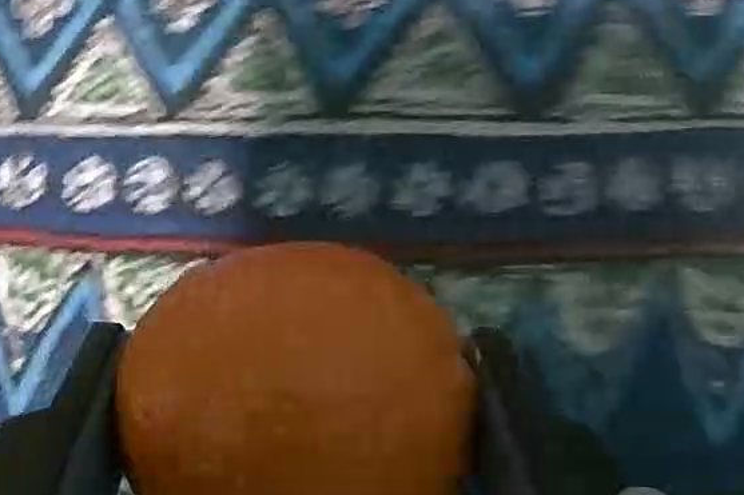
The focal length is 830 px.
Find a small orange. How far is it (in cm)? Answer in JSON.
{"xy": [295, 396], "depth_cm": 8.9}
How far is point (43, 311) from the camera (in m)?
0.17
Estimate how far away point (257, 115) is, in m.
0.17
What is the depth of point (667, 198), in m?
0.15
